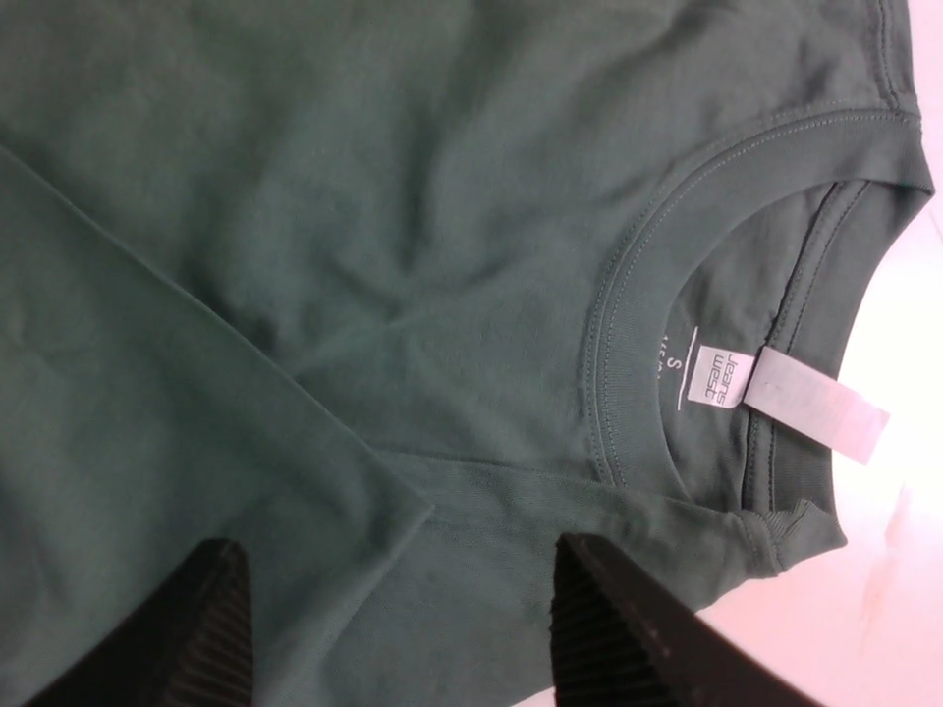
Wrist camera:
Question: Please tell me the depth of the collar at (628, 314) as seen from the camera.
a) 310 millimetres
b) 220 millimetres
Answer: a)

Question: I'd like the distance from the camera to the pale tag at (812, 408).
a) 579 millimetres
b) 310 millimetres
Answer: b)

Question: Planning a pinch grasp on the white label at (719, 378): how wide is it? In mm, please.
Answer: 20 millimetres.

